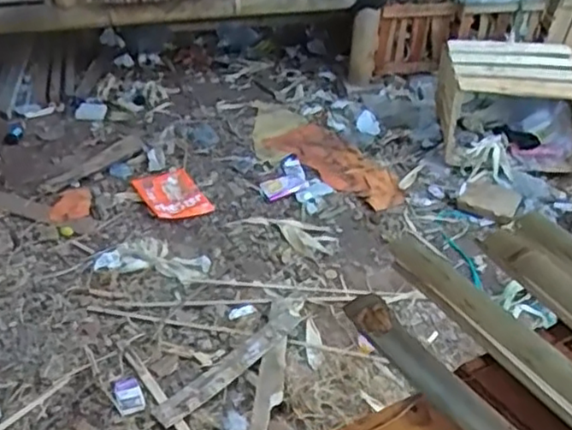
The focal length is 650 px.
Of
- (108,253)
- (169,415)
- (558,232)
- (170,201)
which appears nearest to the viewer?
(558,232)

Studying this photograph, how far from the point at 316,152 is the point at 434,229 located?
2.017ft

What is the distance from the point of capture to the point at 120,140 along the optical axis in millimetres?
2744

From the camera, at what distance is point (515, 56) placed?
2.523 m

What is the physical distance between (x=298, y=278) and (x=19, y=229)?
3.281 feet

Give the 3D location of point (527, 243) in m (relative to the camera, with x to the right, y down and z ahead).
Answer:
(0.204, 0.024, 0.563)

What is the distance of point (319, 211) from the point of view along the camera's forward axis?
244.0 centimetres

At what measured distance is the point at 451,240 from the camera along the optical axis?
2344 mm

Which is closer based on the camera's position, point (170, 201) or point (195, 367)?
point (195, 367)

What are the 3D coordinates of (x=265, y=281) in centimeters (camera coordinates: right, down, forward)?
(-6.6, 21.2, 208.4)

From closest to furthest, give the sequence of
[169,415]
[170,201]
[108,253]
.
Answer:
[169,415]
[108,253]
[170,201]

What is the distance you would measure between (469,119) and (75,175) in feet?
5.236

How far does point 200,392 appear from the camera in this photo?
5.644 ft

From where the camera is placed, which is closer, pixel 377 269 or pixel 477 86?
pixel 377 269

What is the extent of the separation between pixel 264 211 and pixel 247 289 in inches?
18.05

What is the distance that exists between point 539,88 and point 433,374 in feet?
7.347

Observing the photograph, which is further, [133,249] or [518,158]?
[518,158]

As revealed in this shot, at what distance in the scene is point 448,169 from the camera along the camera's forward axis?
8.597 feet

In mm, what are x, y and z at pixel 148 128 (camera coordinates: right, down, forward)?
(-603, -376, 2846)

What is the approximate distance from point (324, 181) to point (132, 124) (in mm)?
926

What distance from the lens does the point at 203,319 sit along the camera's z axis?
1.936m

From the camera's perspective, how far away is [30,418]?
163.0cm

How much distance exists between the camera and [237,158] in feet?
8.927
